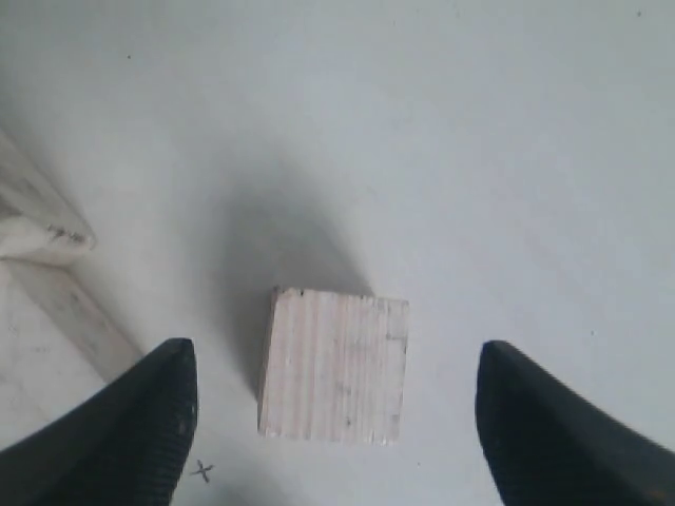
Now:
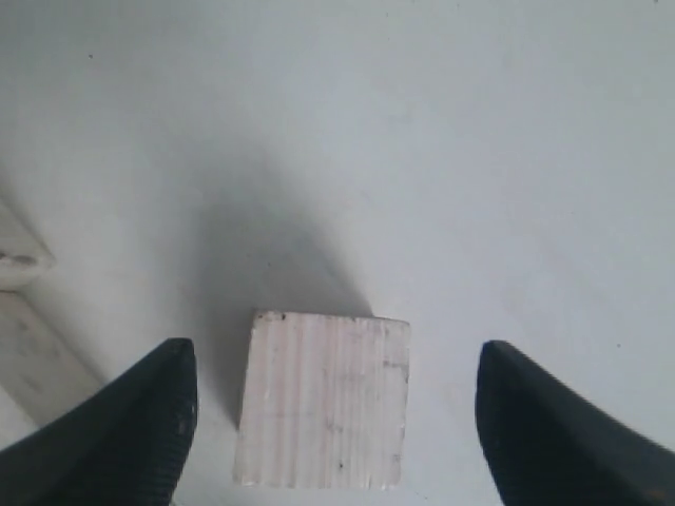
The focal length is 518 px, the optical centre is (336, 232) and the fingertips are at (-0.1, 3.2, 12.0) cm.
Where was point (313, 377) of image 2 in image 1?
[326, 346]
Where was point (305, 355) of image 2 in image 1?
[320, 326]
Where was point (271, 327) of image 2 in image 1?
[291, 301]
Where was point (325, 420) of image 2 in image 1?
[336, 383]
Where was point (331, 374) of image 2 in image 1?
[342, 344]
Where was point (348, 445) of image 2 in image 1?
[355, 405]
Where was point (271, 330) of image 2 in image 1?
[291, 304]
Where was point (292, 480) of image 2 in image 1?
[308, 433]
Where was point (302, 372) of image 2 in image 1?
[317, 341]
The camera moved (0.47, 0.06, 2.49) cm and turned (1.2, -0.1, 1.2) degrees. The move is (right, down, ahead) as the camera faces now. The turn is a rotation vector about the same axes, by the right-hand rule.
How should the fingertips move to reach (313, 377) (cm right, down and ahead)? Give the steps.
In image 1: (326, 346)
Lens distortion: small
With the camera's turn undone = (326, 346) rotated by (-1.2, 0.1, -1.2) degrees = (329, 358)
Shift in y = 358 − 377 = -19 px
Pixels from centre = 358 − 232 = 126 px
Depth = (focal length × move down − pixels from centre × move ahead) ÷ shift = (518 × 0.06 − 126 × 2.49) ÷ (-19) = (31.08 − 313.74) ÷ (-19) = -282.66 ÷ (-19) = 14.9 cm
Right of the camera = (x − centre x) × depth ÷ focal length = (313 − 336) × 14.9 ÷ 518 = -0.7 cm
Down from the camera = (y − centre y) × depth ÷ focal length = (377 − 232) × 14.9 ÷ 518 = 4.2 cm
Offset = (right, down, depth) − fingertips = (-0.7, 4.2, 14.9) − (-0.1, 3.2, 12.0) = (-0.6, 1.0, 2.9) cm
Between the fingers? no
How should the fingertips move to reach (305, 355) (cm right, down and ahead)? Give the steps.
In image 1: (320, 326)
Lens distortion: small
With the camera's turn undone = (320, 326) rotated by (-1.2, 0.1, -1.2) degrees = (323, 338)
Shift in x = 323 − 305 = 18 px
Pixels from centre = 323 − 336 = -13 px
Depth = (focal length × move right − pixels from centre × move ahead) ÷ shift = (518 × 0.47 − (-13) × 2.49) ÷ 18 = (243.46 − (-32.37)) ÷ 18 = 275.83 ÷ 18 = 15.3 cm
Right of the camera = (x − centre x) × depth ÷ focal length = (305 − 336) × 15.3 ÷ 518 = -0.9 cm
Down from the camera = (y − centre y) × depth ÷ focal length = (355 − 232) × 15.3 ÷ 518 = 3.6 cm
Offset = (right, down, depth) − fingertips = (-0.9, 3.6, 15.3) − (-0.1, 3.2, 12.0) = (-0.8, 0.4, 3.3) cm
Between the fingers? no
